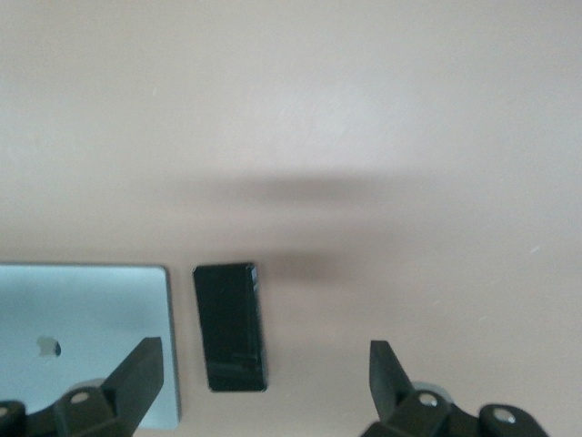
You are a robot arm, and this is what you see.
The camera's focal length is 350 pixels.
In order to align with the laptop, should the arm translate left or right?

Left.

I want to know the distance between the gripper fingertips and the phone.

26.0 centimeters.

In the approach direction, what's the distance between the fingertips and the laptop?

25.1 centimeters.

